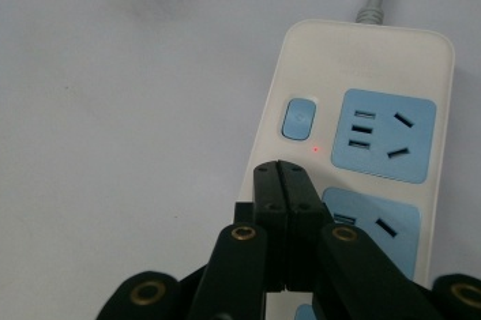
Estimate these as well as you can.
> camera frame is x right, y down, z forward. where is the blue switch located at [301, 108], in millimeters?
(23, -22, 121)
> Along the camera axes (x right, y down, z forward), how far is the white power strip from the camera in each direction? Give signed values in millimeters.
(42, -16, 115)
